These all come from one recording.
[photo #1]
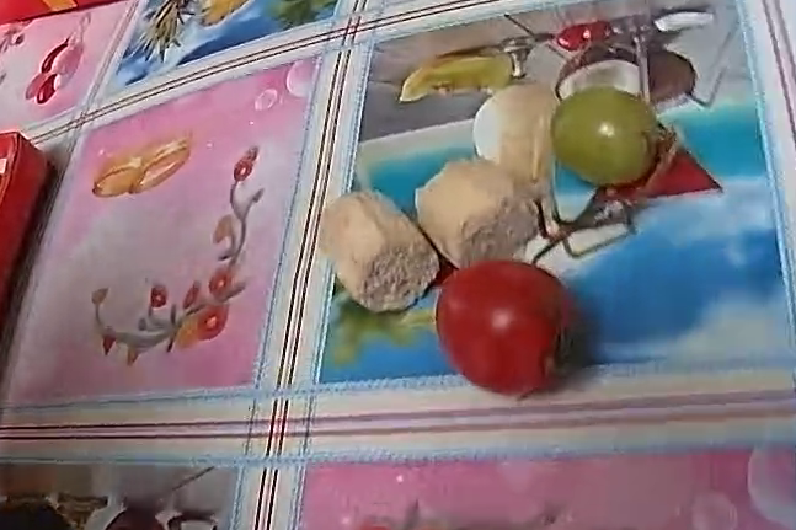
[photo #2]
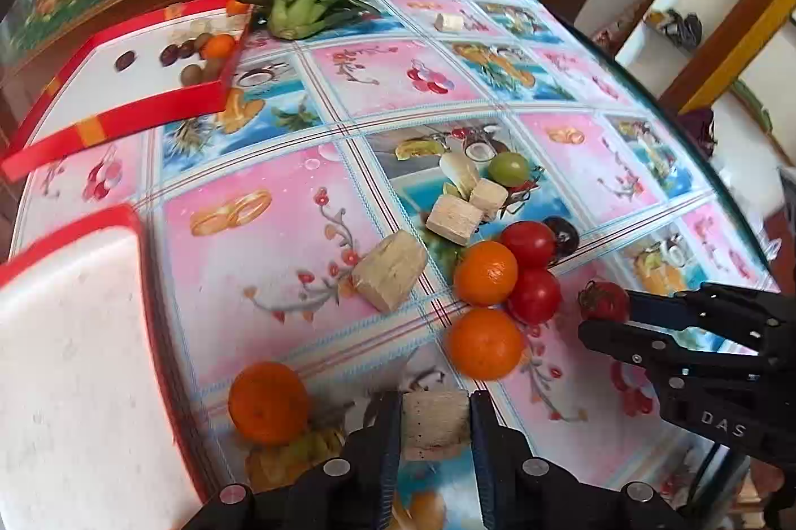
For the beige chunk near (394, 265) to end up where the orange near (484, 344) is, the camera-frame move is 4 cm right, 4 cm down and 1 cm back.
